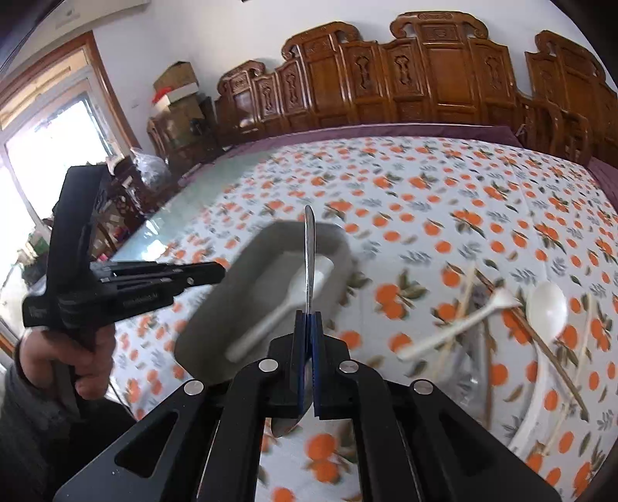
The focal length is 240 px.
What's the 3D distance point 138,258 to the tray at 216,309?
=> about 45 cm
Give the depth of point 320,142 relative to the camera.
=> about 69 cm
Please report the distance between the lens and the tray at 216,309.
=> about 26 cm
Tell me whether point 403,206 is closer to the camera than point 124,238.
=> yep
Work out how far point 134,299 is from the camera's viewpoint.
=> about 12 cm
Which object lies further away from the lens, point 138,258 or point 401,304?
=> point 138,258
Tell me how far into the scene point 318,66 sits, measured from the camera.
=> about 106 cm
